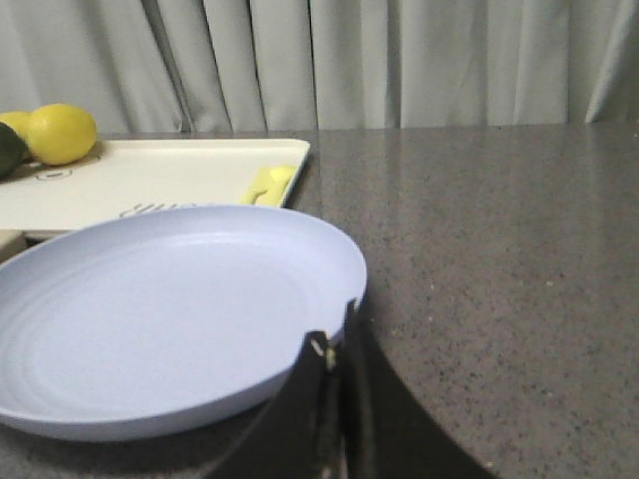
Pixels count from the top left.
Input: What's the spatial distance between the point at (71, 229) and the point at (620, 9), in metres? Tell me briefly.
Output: Around 0.630 m.
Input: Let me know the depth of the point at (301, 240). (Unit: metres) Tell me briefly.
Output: About 0.389 m.
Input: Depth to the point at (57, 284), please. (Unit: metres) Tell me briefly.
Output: The camera is 0.371 m from the point at (57, 284).
